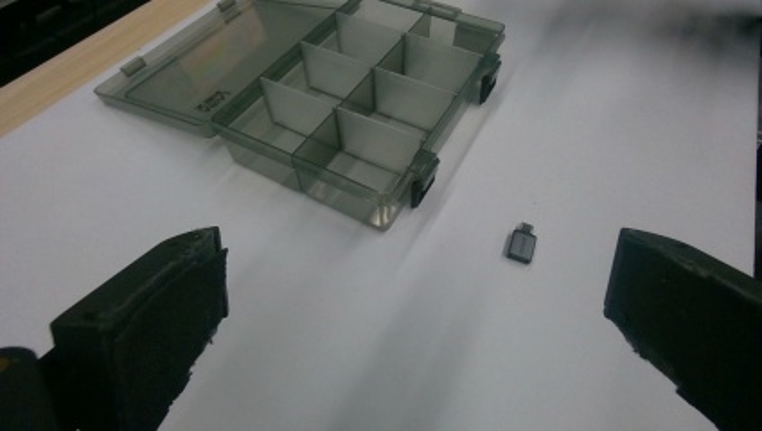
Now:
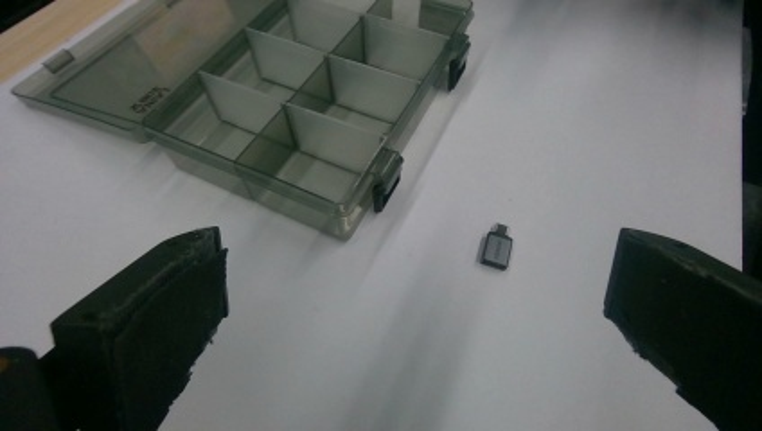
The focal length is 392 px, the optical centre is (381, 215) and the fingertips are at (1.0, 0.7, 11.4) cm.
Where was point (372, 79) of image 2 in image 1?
[412, 90]
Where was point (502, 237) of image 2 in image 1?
[527, 235]
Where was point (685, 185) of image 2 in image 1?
[699, 194]
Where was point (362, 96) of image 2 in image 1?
[401, 105]
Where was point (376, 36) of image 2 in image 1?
[416, 53]
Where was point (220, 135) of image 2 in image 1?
[272, 135]
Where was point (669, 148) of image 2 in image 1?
[685, 159]
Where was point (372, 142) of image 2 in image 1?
[413, 144]
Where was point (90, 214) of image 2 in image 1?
[157, 199]
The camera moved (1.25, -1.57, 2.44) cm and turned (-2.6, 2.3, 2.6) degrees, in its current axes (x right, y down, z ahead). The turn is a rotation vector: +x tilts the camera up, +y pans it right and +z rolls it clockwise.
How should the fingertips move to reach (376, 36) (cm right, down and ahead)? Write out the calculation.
Same point in image 1: (416, 53)
Lens distortion: small
Without the rotation = (416, 53) rotated by (2.6, -2.3, -2.6) degrees = (393, 31)
Parallax in x = 393 − 376 = 17 px
Pixels from centre = 393 − 381 = 12 px
Depth = (focal length × move right − pixels from centre × move ahead) ÷ parallax = (392 × 1.25 − 12 × 2.44) ÷ 17 = (490 − 29.28) ÷ 17 = 460.72 ÷ 17 = 27.1 cm
Right of the camera = (x − centre x) × depth ÷ focal length = (376 − 381) × 27.1 ÷ 392 = -0.3 cm
Down from the camera = (y − centre y) × depth ÷ focal length = (36 − 215) × 27.1 ÷ 392 = -12.4 cm
Offset = (right, down, depth) − fingertips = (-0.3, -12.4, 27.1) − (1.0, 0.7, 11.4) = (-1.3, -13.1, 15.7) cm
Between the fingers? no
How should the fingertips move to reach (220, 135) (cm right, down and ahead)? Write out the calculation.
Same point in image 1: (272, 135)
Lens distortion: small
Without the rotation = (272, 135) rotated by (2.6, -2.3, -2.6) degrees = (250, 121)
Parallax in x = 250 − 220 = 30 px
Pixels from centre = 250 − 381 = -131 px
Depth = (focal length × move right − pixels from centre × move ahead) ÷ parallax = (392 × 1.25 − (-131) × 2.44) ÷ 30 = (490 − (-319.64)) ÷ 30 = 809.64 ÷ 30 = 27.0 cm
Right of the camera = (x − centre x) × depth ÷ focal length = (220 − 381) × 27.0 ÷ 392 = -11.1 cm
Down from the camera = (y − centre y) × depth ÷ focal length = (135 − 215) × 27.0 ÷ 392 = -5.5 cm
Offset = (right, down, depth) − fingertips = (-11.1, -5.5, 27.0) − (1.0, 0.7, 11.4) = (-12.1, -6.2, 15.6) cm
Between the fingers? no
